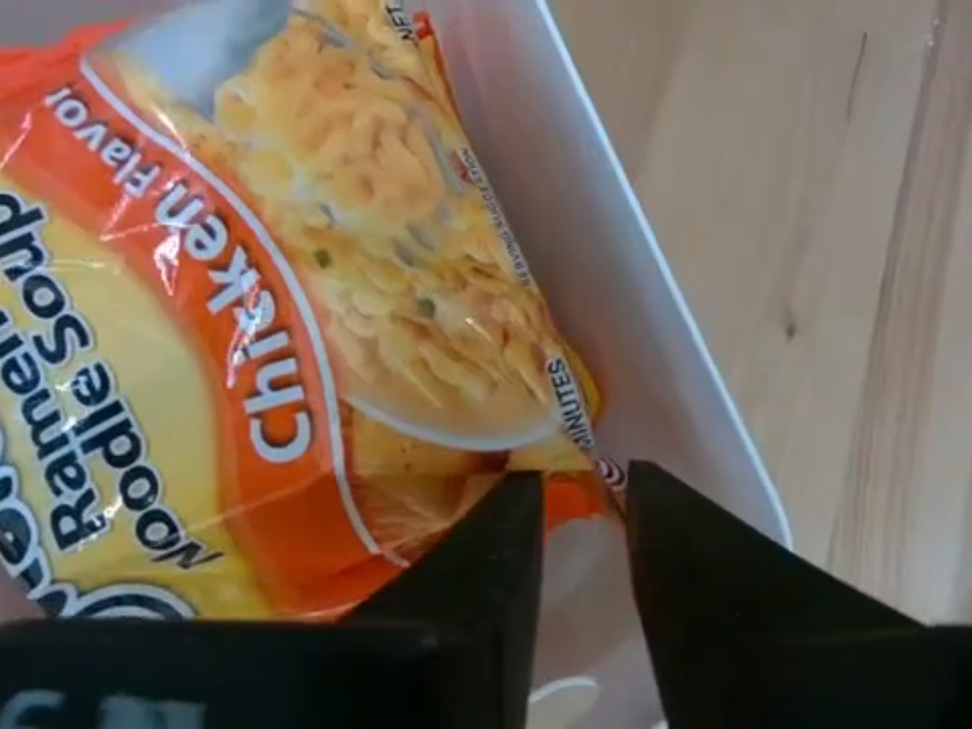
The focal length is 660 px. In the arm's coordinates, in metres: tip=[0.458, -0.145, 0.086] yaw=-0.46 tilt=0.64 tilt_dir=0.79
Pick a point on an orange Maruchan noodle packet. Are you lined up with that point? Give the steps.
Orange Maruchan noodle packet: at (252, 347)
Going straight down, the gripper lands at: (487, 511)
Error right in the picture ≈ -0.055 m
Error up in the picture ≈ 0.023 m
Picture right, in the arm's axes = (cos(yaw), sin(yaw)) = (cos(-0.46), sin(-0.46)) = (0.896, -0.444)
Picture up, in the arm's axes = (-sin(yaw), cos(yaw)) = (0.444, 0.896)
Move = error right · picture right + error up · picture up = -0.055 · (0.896, -0.444) + 0.023 · (0.444, 0.896) = (-0.039, 0.045) m
Goal = tip + move = (0.458, -0.145) + (-0.039, 0.045) = (0.419, -0.100) m
Distance to move = √((-0.039)² + 0.045²) = 0.060 m
Lined up (within 0.02 m)? 0.060 ≥ 0.02, so no
